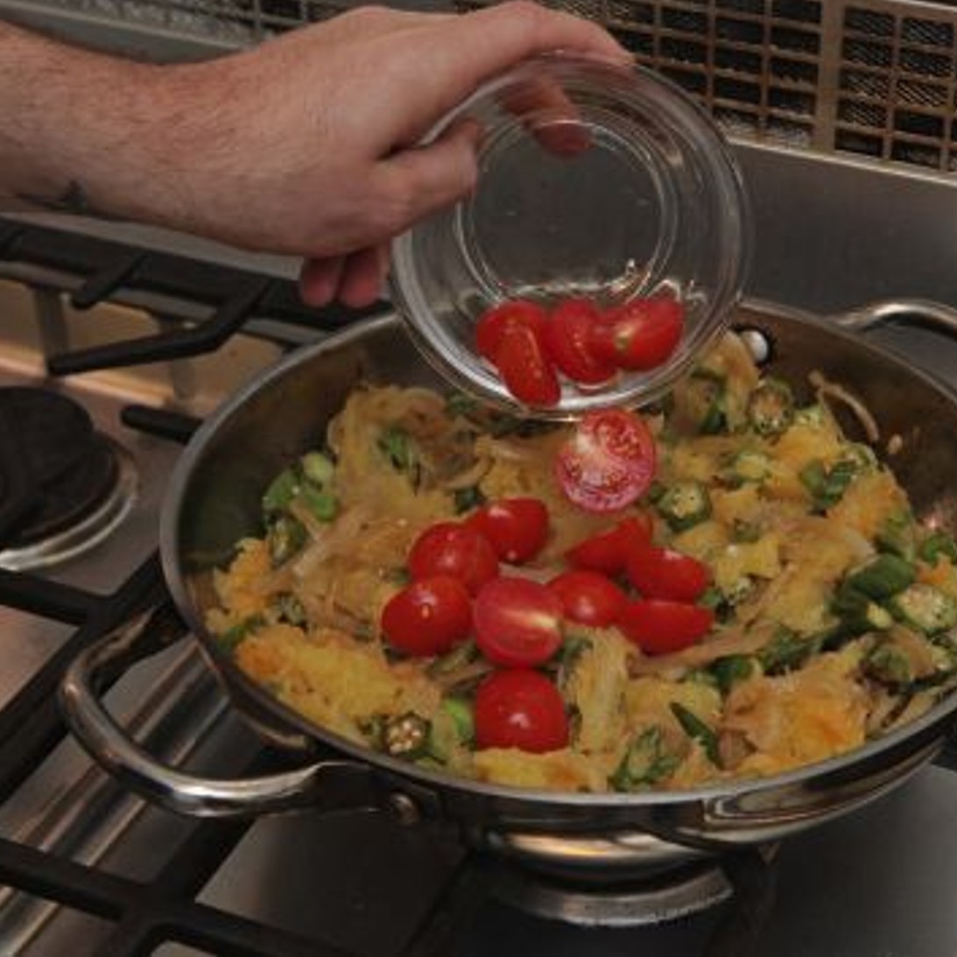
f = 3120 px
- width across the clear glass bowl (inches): 4.6
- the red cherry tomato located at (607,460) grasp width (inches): 1.2
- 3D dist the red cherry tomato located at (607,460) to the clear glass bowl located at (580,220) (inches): 3.9
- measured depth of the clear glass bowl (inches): 42.2
